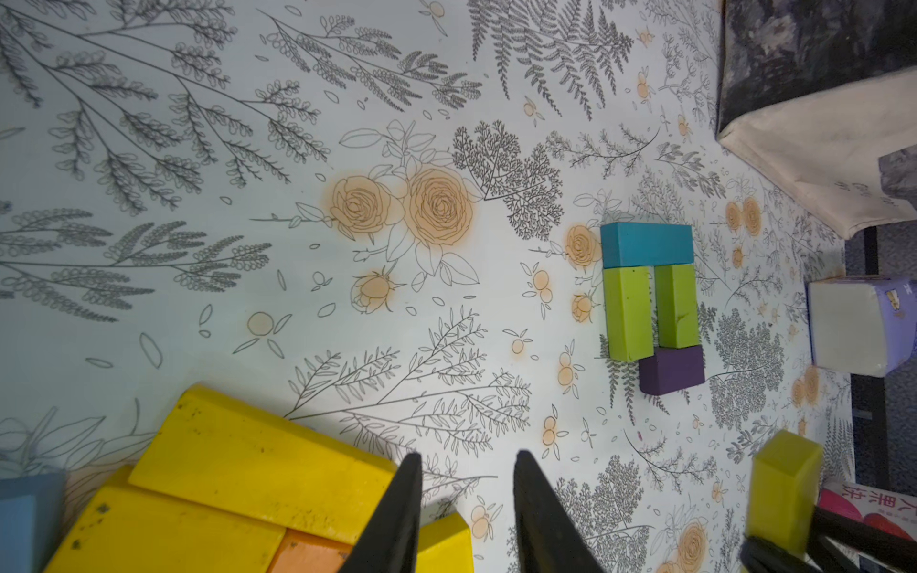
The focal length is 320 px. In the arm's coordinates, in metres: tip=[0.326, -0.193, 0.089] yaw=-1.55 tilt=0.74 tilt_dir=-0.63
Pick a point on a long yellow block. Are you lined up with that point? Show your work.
Long yellow block: pixel (233, 458)
Where the gripper would land, going straight down: (392, 408)
Gap right in the image ≈ -0.062 m
Gap up in the image ≈ -0.007 m
Image right, in the arm's axes = (cos(yaw), sin(yaw)) = (cos(-1.55), sin(-1.55)) = (0.021, -1.000)
Image up, in the arm's axes = (-sin(yaw), cos(yaw)) = (1.000, 0.021)
Move = gap right × image right + gap up × image up = -0.062 × (0.021, -1.000) + (-0.007) × (1.000, 0.021) = (-0.008, 0.062) m
Goal = tip + move = (0.326, -0.193) + (-0.008, 0.062) = (0.318, -0.131) m
Distance to move = √((-0.008)² + 0.062²) = 0.063 m
Lined up (within 0.02 m)? 0.063 ≥ 0.02, so no
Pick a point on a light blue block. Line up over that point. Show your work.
Light blue block: pixel (635, 243)
Where the gripper would land, going straight down: (392, 408)
Gap right in the image ≈ 0.165 m
Gap up in the image ≈ 0.089 m
Image right, in the arm's axes = (cos(yaw), sin(yaw)) = (cos(-1.55), sin(-1.55)) = (0.021, -1.000)
Image up, in the arm's axes = (-sin(yaw), cos(yaw)) = (1.000, 0.021)
Move = gap right × image right + gap up × image up = 0.165 × (0.021, -1.000) + 0.089 × (1.000, 0.021) = (0.092, -0.163) m
Goal = tip + move = (0.326, -0.193) + (0.092, -0.163) = (0.418, -0.356) m
Distance to move = √(0.092² + (-0.163)²) = 0.187 m
Lined up to begin with (within 0.02 m)? 0.187 ≥ 0.02, so no
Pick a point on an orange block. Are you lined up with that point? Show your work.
Orange block: pixel (313, 554)
Where the gripper would land, going straight down: (392, 408)
Gap right in the image ≈ -0.034 m
Gap up in the image ≈ -0.046 m
Image right, in the arm's axes = (cos(yaw), sin(yaw)) = (cos(-1.55), sin(-1.55)) = (0.021, -1.000)
Image up, in the arm's axes = (-sin(yaw), cos(yaw)) = (1.000, 0.021)
Move = gap right × image right + gap up × image up = -0.034 × (0.021, -1.000) + (-0.046) × (1.000, 0.021) = (-0.047, 0.033) m
Goal = tip + move = (0.326, -0.193) + (-0.047, 0.033) = (0.279, -0.160) m
Distance to move = √((-0.047)² + 0.033²) = 0.057 m
Lined up (within 0.02 m)? 0.057 ≥ 0.02, so no
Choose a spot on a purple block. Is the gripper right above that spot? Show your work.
Purple block: pixel (673, 368)
Where the gripper would land, going straight down: (392, 408)
Gap right in the image ≈ 0.205 m
Gap up in the image ≈ 0.006 m
Image right, in the arm's axes = (cos(yaw), sin(yaw)) = (cos(-1.55), sin(-1.55)) = (0.021, -1.000)
Image up, in the arm's axes = (-sin(yaw), cos(yaw)) = (1.000, 0.021)
Move = gap right × image right + gap up × image up = 0.205 × (0.021, -1.000) + 0.006 × (1.000, 0.021) = (0.010, -0.205) m
Goal = tip + move = (0.326, -0.193) + (0.010, -0.205) = (0.336, -0.398) m
Distance to move = √(0.010² + (-0.205)²) = 0.205 m
Lined up (within 0.02 m)? 0.205 ≥ 0.02, so no
